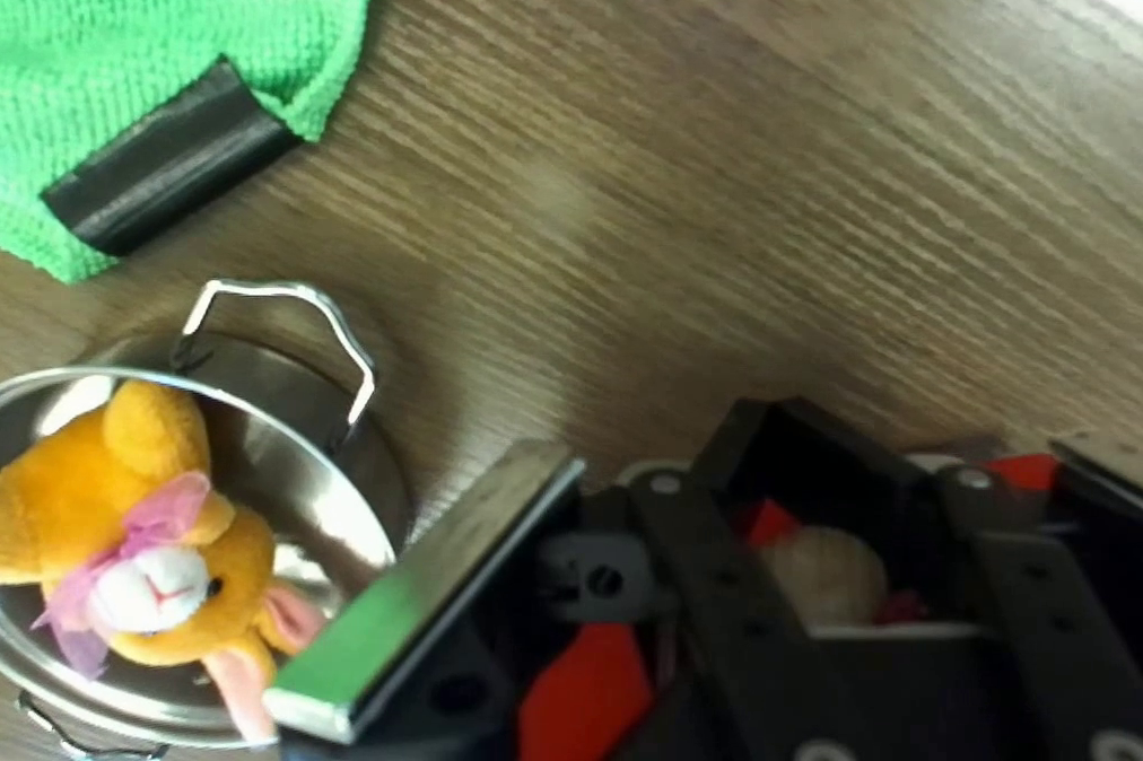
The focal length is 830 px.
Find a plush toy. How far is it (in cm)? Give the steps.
Pixel: (99, 519)
Edges: (71, 664), (208, 448)
Size in the image = √((208 − 71)² + (664 − 448)²) = 256 px
Physical size ≈ 5.1 cm
Depth = focal length × physical size / size in the image = 830 × 5.1 / 256 = 16.5 cm
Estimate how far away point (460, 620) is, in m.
0.094
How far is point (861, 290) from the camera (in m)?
0.178
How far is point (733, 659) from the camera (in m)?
0.083
